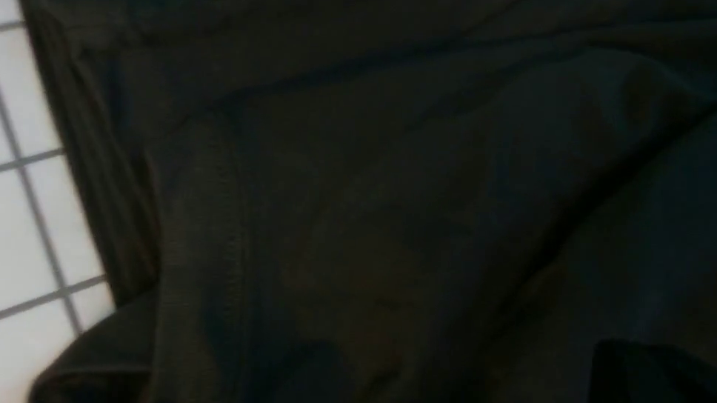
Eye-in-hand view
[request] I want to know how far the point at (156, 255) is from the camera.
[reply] 20 cm
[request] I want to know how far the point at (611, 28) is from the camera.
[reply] 25 cm
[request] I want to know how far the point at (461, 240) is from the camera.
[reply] 22 cm
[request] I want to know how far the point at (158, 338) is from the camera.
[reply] 19 cm
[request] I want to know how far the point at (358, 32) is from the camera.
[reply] 22 cm
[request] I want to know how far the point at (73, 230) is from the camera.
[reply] 20 cm
